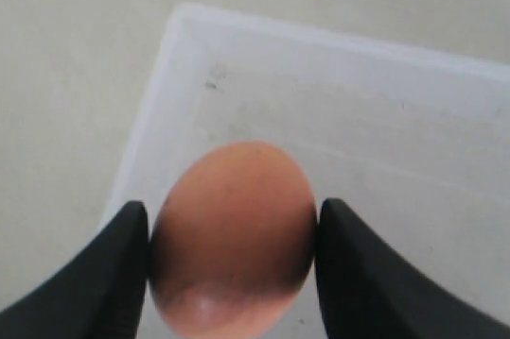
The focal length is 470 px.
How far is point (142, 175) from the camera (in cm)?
29.9
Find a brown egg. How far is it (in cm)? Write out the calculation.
Position in the image: (234, 237)
Endpoints: (161, 208), (304, 279)
Size in the image = sqrt((304 - 161)**2 + (279 - 208)**2) = 160 px
True size ~ 3.8 cm
Depth = focal length * true size / size in the image = 470 * 3.8 / 160 = 11.2 cm
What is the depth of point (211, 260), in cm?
10.2
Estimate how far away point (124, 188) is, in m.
0.299
